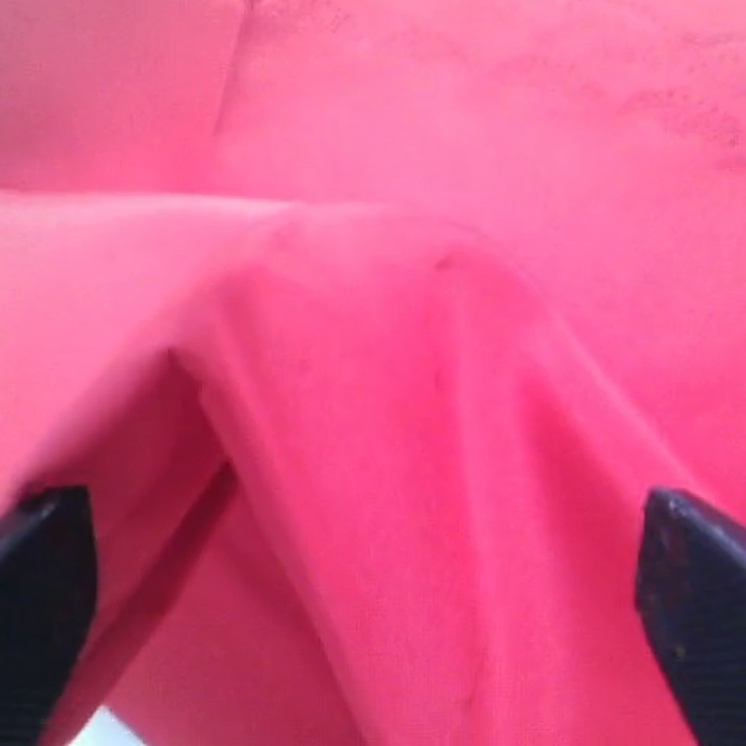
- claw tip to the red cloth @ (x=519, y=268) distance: 120 mm
